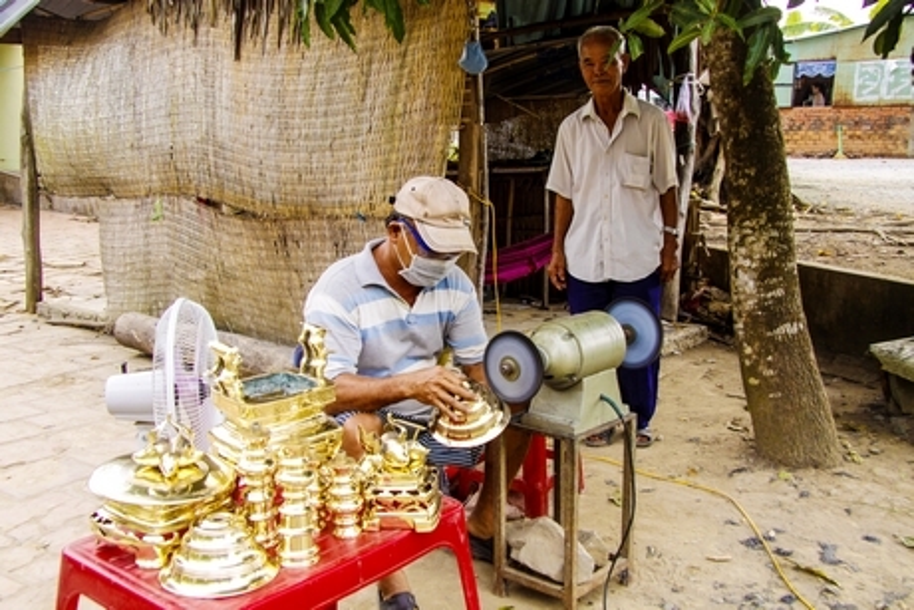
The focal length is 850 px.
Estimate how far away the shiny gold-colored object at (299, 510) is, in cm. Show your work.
Opposite edges: (296, 453), (298, 568)
Real size ≈ 26.0 cm
Size in pixels = √((298 − 296)² + (568 − 453)²) = 115 px
Depth = focal length × real size ÷ size in pixels = 850 × 26.0 ÷ 115 = 192.2 cm
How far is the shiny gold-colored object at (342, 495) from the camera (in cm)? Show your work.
Opposite edges: (340, 452), (347, 540)
Real size ≈ 20.9 cm
Size in pixels = √((347 − 340)² + (540 − 452)²) = 88 px
Depth = focal length × real size ÷ size in pixels = 850 × 20.9 ÷ 88 = 201.9 cm
